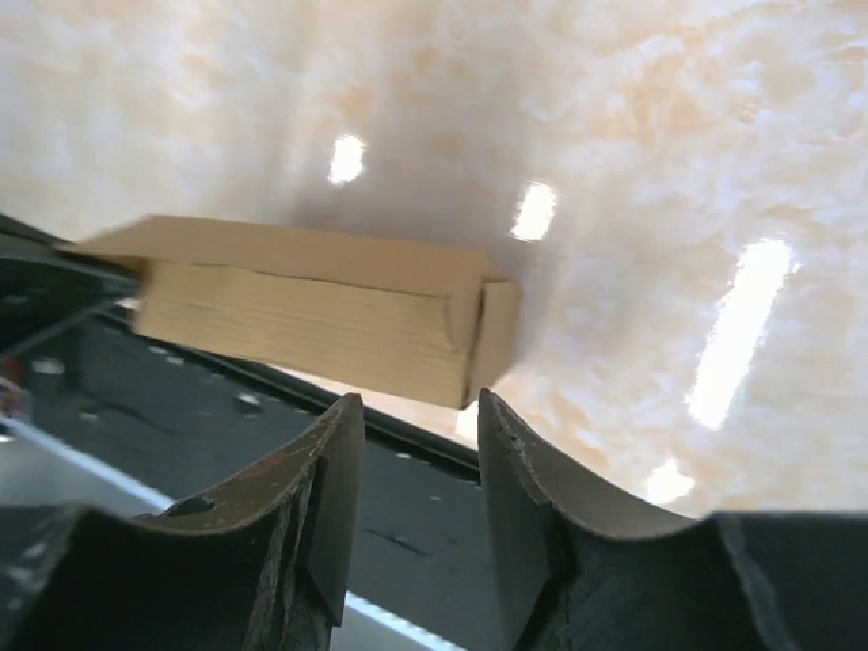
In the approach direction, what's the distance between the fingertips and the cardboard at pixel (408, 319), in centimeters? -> 6.5 cm
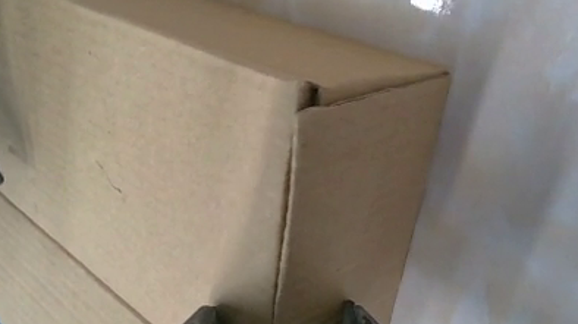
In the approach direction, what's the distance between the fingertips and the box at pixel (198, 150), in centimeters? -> 1.7 cm
